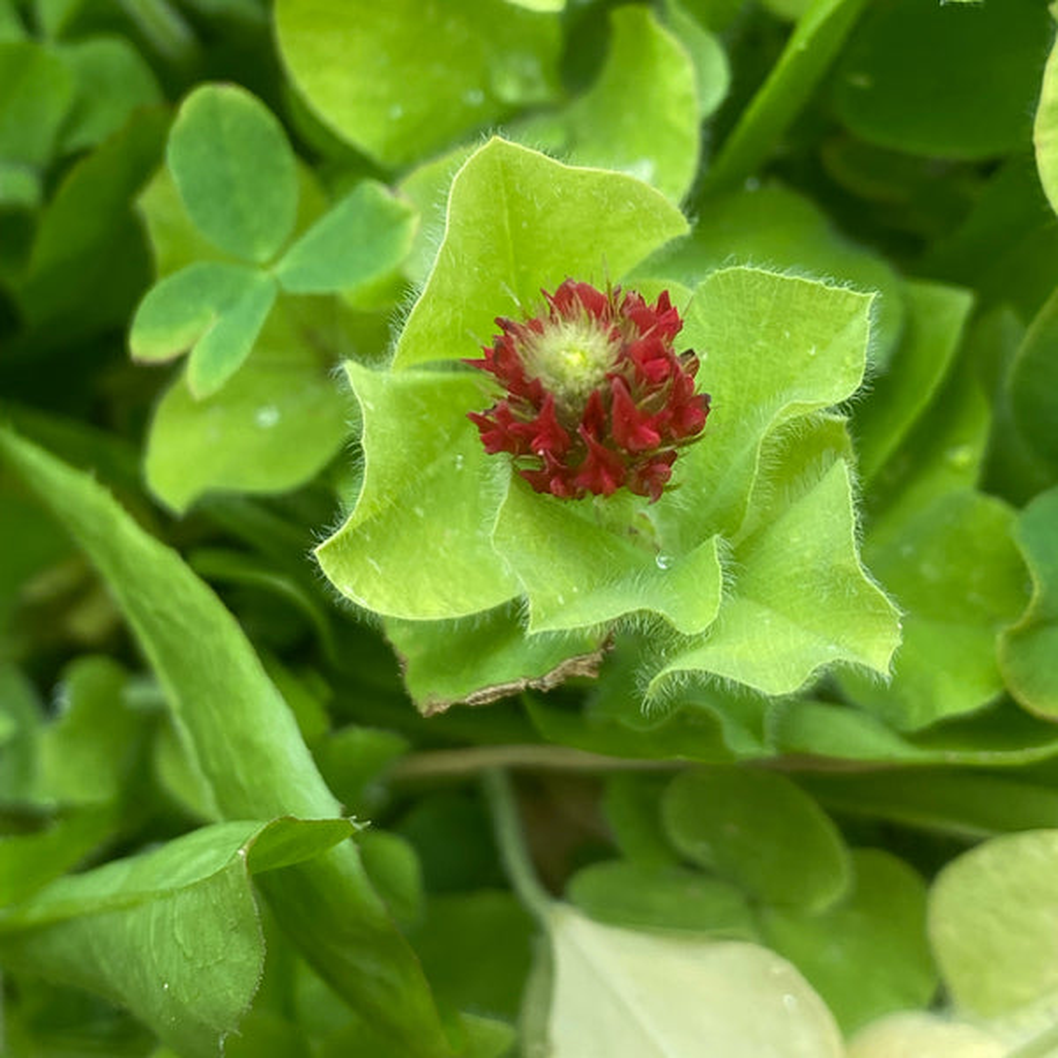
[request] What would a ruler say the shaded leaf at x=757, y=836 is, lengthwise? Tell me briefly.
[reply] Best guess, 1.9 cm.
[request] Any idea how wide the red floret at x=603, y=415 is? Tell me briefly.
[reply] It's about 1.7 cm across.
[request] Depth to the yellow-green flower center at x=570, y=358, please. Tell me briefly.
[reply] It's 15.1 cm away.
